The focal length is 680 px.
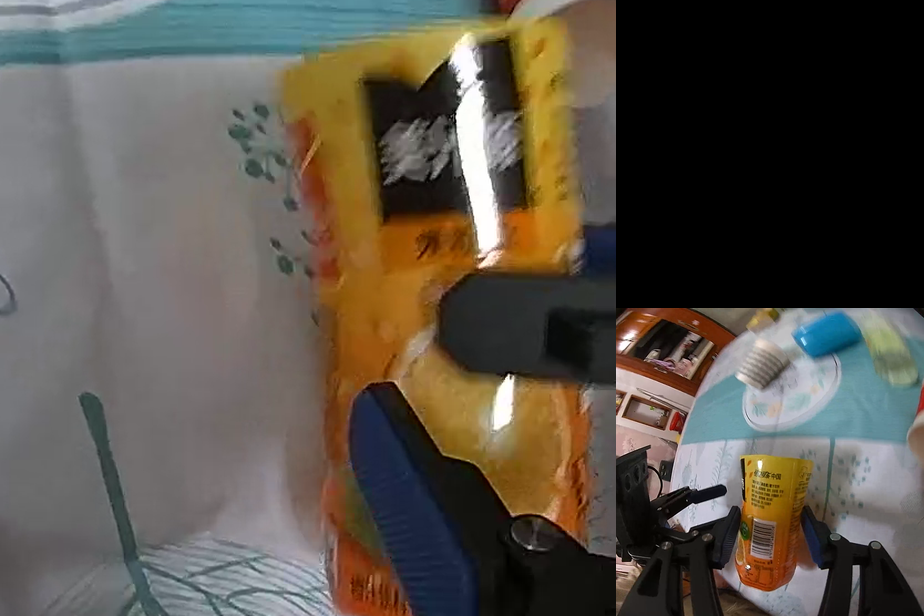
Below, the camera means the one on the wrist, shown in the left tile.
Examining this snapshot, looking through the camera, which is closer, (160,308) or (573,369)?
(573,369)

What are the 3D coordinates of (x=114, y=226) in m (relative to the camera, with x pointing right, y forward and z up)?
(-0.049, 0.168, 0.021)

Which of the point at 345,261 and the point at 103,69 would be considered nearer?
the point at 345,261

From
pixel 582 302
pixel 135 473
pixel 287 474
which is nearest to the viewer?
pixel 582 302

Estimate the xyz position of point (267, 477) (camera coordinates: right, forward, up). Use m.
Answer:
(-0.009, 0.178, -0.045)

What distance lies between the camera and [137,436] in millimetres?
161

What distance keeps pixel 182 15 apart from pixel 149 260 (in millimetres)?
80

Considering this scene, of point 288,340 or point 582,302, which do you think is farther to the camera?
point 288,340

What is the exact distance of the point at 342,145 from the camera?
0.13m

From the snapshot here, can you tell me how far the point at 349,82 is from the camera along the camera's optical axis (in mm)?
126

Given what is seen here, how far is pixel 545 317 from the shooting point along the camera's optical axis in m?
0.11

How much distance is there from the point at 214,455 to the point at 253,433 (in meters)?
0.01

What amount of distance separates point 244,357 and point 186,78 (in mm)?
82

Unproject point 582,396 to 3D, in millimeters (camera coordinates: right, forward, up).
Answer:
(57, 132, -19)

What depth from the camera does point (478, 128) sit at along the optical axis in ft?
0.39

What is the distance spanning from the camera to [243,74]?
0.20 meters

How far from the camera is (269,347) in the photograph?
0.18m

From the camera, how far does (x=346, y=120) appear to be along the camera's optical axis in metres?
0.13

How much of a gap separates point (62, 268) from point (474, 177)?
9.9cm

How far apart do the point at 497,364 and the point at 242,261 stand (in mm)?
89

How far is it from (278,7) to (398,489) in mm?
169

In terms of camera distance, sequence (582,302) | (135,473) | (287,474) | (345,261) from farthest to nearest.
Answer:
(287,474), (135,473), (345,261), (582,302)

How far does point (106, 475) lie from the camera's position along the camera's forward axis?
155 millimetres
